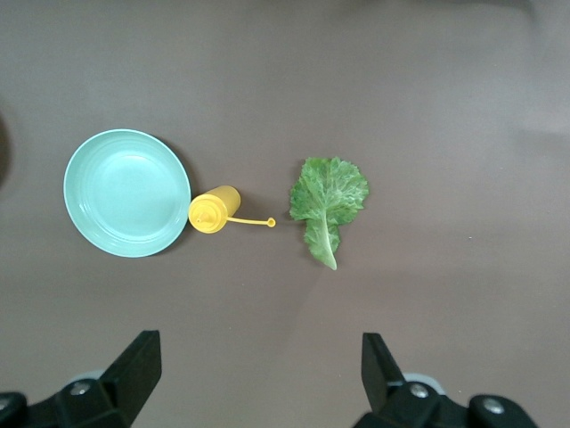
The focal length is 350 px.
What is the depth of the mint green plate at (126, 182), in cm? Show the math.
True size ≈ 19.7 cm
Edge pixels: (80, 146), (174, 239)
Size in pixels = √((174 - 80)² + (239 - 146)²) = 132 px
Depth = focal length · true size / size in pixels = 350 · 19.7 / 132 = 52.2 cm
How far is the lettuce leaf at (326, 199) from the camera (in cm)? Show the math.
True size ≈ 14.0 cm
Edge pixels: (307, 243), (343, 161)
Size in pixels = √((343 - 307)² + (243 - 161)²) = 90 px
Depth = focal length · true size / size in pixels = 350 · 14.0 / 90 = 54.4 cm
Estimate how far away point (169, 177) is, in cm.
53.8
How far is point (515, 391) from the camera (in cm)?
60.6
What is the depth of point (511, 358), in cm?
59.4
